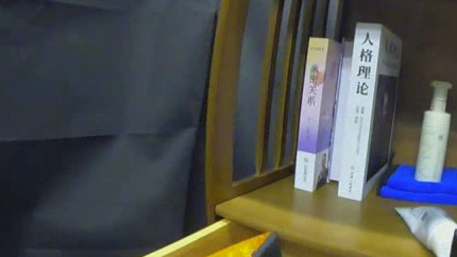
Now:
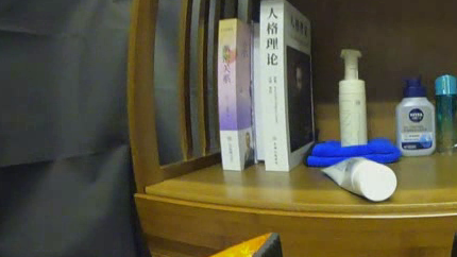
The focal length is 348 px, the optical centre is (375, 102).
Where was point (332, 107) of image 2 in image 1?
[412, 133]
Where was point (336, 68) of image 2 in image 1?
[423, 94]
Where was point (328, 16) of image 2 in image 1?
[421, 31]
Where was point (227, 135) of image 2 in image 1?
[305, 156]
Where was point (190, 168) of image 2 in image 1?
[262, 183]
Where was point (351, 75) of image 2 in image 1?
[438, 107]
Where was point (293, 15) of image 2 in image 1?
[388, 39]
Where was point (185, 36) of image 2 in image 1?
[272, 44]
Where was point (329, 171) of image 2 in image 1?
[403, 213]
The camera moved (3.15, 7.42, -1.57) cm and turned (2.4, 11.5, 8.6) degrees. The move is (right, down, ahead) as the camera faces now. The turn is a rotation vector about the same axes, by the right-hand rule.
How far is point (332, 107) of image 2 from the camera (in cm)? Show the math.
In image 1: (412, 133)
Lens distortion: too large to triangulate
Depth by eye ≈ 65.4 cm
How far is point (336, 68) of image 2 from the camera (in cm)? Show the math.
In image 1: (423, 94)
Lens distortion: too large to triangulate
Depth by eye ≈ 65.5 cm
